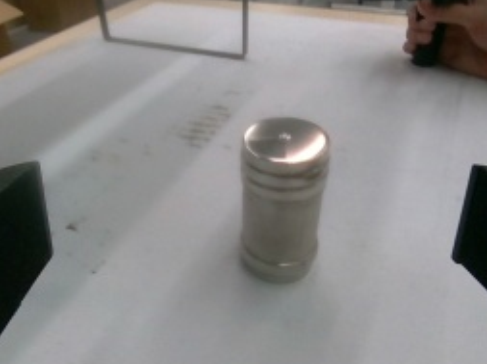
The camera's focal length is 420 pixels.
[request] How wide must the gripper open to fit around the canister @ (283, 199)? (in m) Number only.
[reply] 0.036
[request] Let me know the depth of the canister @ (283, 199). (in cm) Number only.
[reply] 19.0
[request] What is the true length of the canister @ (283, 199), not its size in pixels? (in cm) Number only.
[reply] 8.6
